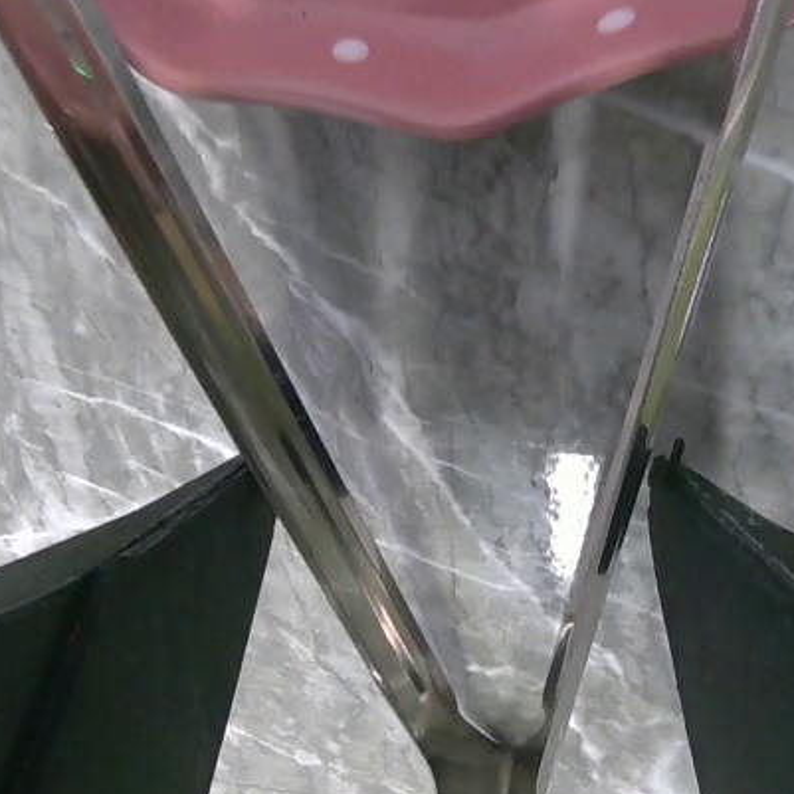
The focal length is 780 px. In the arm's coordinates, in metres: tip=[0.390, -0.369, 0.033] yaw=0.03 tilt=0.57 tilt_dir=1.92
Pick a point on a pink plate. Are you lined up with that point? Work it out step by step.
Pink plate: at (436, 18)
Going straight down, the gripper lands at: (478, 444)
Offset right in the picture: about -0.003 m
Offset up in the picture: about 0.080 m
Picture right, in the arm's axes = (cos(yaw), sin(yaw)) = (cos(0.03), sin(0.03)) = (1.000, 0.030)
Picture up, in the arm's axes = (-sin(yaw), cos(yaw)) = (-0.030, 1.000)
Move = offset right * picture right + offset up * picture up = -0.003 * (1.000, 0.030) + 0.080 * (-0.030, 1.000) = (-0.005, 0.080) m
Target = tip + move = (0.390, -0.369) + (-0.005, 0.080) = (0.385, -0.289) m
Distance to move = sqrt((-0.005)^2 + 0.080^2) = 0.080 m
Lined up (within 0.02 m)? 0.080 >= 0.02, so no
